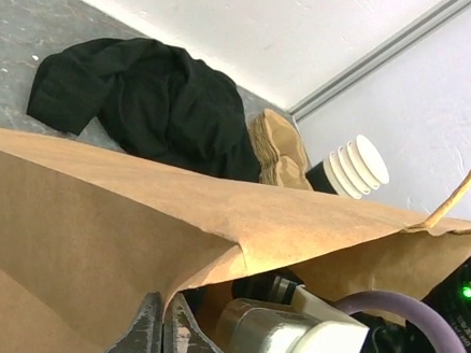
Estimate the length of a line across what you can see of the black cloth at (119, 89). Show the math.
Actual size ≈ 28.2 cm
Opposite edges: (40, 65), (246, 129)
Apparent size = √((246 - 40)² + (129 - 65)²) = 216 px
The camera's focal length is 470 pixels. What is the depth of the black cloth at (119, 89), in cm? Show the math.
Distance = focal length · actual size / apparent size = 470 · 28.2 / 216 = 61.4 cm
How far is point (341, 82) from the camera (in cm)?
97.9
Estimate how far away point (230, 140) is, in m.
0.62
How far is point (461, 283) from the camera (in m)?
0.18
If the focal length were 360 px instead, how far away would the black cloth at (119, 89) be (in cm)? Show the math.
Distance = focal length · actual size / apparent size = 360 · 28.2 / 216 = 47.0 cm
